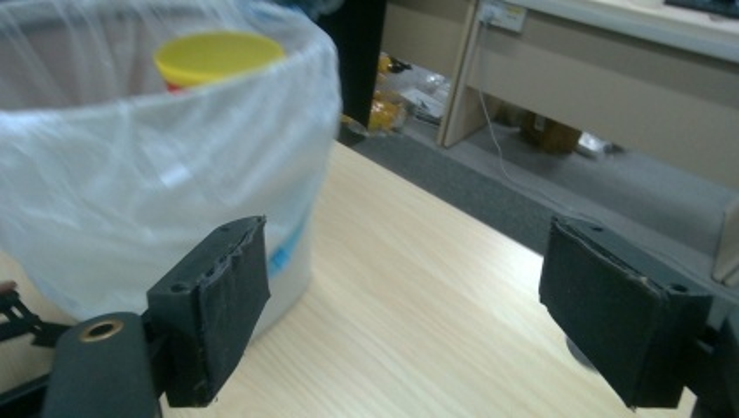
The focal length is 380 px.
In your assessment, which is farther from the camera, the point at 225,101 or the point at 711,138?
the point at 711,138

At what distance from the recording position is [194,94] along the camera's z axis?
0.563 feet

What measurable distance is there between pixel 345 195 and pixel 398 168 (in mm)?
1207

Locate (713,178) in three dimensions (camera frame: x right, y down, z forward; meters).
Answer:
(1.141, -0.100, 1.245)

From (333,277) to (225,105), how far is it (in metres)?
0.250

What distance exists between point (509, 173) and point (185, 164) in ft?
5.637

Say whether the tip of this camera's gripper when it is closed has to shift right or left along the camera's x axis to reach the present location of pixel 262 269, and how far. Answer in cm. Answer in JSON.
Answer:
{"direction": "left", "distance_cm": 3.4}

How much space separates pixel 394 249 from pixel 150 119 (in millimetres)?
309

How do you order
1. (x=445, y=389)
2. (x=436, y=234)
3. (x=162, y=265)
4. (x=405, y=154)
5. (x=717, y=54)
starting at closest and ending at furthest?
(x=162, y=265)
(x=445, y=389)
(x=436, y=234)
(x=717, y=54)
(x=405, y=154)

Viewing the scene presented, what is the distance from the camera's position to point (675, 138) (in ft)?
4.110

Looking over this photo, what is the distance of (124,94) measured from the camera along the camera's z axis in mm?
301

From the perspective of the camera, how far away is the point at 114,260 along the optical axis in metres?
0.189

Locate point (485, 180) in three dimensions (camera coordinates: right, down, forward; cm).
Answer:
(51.4, -12.5, 167.3)

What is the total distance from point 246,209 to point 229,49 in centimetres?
11.3

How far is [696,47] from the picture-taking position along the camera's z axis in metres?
1.098

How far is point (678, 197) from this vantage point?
1712 millimetres

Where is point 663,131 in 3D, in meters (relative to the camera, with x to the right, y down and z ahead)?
(0.993, -0.261, 1.267)

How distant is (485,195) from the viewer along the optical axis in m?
1.590

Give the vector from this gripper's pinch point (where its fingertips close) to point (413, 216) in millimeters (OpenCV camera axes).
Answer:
(48, 4, 368)

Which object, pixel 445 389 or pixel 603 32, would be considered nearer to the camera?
pixel 445 389

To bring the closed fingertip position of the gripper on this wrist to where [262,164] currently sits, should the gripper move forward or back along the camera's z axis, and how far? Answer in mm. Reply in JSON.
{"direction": "forward", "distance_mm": 93}

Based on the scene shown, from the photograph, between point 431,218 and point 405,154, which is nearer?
point 431,218

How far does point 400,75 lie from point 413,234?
1.960 meters

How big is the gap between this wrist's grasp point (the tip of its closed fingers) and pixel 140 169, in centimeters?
12.8

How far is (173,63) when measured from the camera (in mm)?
230

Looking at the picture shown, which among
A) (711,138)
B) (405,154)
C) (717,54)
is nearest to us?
(717,54)

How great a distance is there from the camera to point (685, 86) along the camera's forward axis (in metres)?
1.169
